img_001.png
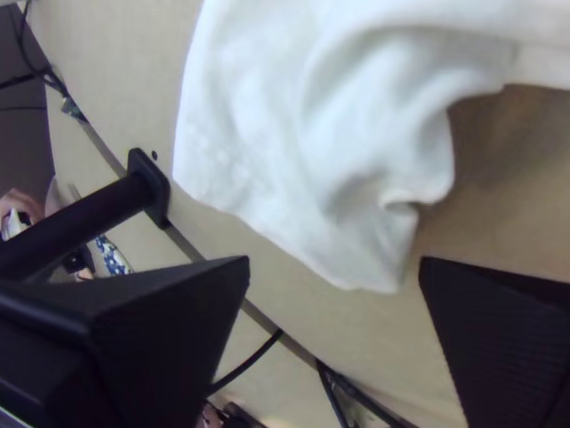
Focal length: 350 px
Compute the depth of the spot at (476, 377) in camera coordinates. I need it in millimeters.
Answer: approx. 74mm
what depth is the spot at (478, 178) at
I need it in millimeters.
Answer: approx. 108mm
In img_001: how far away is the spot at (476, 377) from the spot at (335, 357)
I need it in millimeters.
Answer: approx. 147mm
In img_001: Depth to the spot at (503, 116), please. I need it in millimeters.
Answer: approx. 93mm
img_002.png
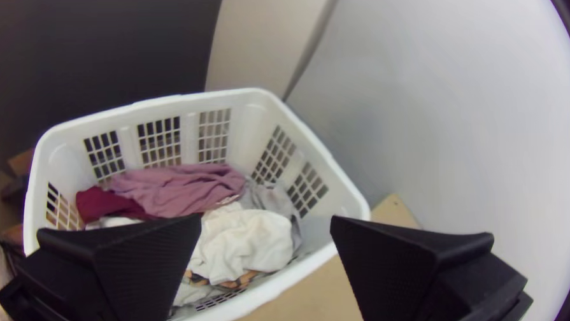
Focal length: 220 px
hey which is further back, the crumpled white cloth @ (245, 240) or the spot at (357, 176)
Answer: the spot at (357, 176)
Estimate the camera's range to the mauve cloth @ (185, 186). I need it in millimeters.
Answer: approx. 480mm
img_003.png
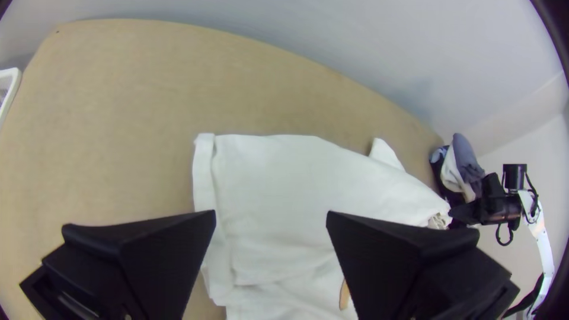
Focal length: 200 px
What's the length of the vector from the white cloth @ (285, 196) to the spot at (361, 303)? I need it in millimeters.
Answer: approx. 167mm
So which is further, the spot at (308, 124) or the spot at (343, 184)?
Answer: the spot at (308, 124)
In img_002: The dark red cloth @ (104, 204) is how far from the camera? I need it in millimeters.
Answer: approx. 342mm
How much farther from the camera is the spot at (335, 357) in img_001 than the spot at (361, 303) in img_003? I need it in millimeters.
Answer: 147mm
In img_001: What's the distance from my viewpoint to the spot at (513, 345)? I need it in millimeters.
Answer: approx. 57mm
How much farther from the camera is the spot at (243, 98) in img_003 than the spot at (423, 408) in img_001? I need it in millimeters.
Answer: 68mm
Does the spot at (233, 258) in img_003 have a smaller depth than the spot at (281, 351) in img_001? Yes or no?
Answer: yes
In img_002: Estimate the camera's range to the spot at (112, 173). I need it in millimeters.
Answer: approx. 393mm
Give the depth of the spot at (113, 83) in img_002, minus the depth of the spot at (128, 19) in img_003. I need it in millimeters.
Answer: 492mm
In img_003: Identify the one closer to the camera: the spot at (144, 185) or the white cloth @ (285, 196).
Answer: the spot at (144, 185)
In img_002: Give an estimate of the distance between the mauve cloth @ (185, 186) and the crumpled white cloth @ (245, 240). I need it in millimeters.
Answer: approx. 209mm
